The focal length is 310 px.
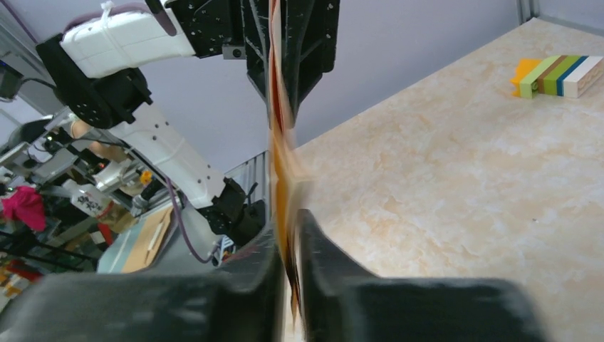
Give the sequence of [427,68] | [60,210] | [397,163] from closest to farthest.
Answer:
[397,163]
[427,68]
[60,210]

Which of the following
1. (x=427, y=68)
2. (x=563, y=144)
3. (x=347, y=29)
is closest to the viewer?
(x=563, y=144)

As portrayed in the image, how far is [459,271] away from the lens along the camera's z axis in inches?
15.54

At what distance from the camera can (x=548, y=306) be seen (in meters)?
0.325

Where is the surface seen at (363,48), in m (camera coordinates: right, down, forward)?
(0.150, -0.304, 0.750)

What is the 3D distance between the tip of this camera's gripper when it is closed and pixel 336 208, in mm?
450

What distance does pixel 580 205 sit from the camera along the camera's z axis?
375mm

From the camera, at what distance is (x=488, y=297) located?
3.3cm

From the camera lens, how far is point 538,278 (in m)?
0.346

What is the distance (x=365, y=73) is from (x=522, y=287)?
0.593 metres

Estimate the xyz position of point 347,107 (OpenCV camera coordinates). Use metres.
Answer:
(0.122, -0.179, 0.839)

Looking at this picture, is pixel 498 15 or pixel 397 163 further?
pixel 498 15

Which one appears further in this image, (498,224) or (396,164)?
(396,164)

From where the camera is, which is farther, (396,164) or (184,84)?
(184,84)

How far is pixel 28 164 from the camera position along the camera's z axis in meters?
0.763

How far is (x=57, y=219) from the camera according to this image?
260.3 cm

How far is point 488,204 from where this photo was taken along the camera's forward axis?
0.438m

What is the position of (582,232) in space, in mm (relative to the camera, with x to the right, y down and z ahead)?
(326, 69, 355)

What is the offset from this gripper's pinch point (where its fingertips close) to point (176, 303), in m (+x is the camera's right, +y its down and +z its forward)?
(-0.009, -0.007, -0.117)

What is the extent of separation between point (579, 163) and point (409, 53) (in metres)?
0.471

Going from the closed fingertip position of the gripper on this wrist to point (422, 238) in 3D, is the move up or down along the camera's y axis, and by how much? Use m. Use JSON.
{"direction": "down", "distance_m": 0.076}

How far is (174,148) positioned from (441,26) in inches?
26.48

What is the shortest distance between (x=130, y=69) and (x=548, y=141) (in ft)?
2.034

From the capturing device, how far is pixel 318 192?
652mm

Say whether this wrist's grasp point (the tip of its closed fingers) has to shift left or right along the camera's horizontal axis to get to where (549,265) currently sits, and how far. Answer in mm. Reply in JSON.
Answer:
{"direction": "right", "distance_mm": 288}

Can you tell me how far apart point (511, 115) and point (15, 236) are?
3.349 metres

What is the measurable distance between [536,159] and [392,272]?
0.268 meters
